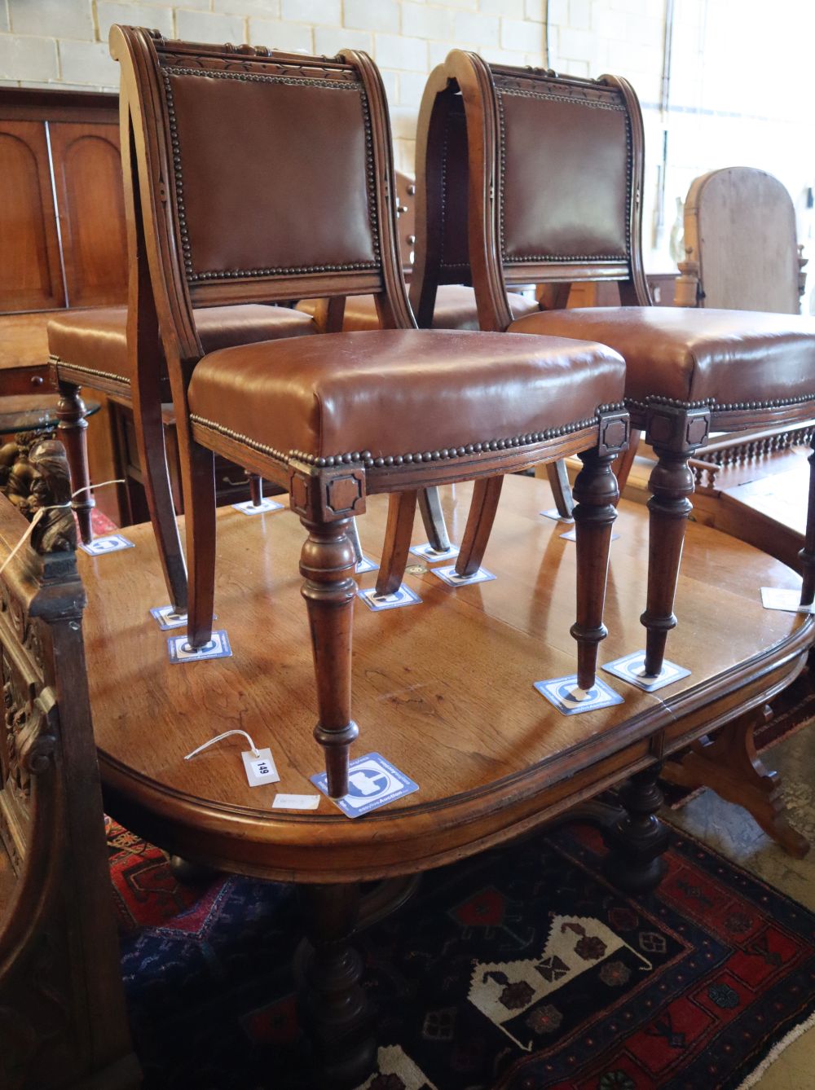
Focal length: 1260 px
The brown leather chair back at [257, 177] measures 0.42 m across.
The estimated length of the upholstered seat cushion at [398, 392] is 0.51 m.
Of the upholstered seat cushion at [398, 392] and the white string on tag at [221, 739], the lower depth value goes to the upholstered seat cushion.
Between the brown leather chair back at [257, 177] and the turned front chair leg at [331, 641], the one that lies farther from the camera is the brown leather chair back.
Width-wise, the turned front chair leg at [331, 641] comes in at 0.04 m.
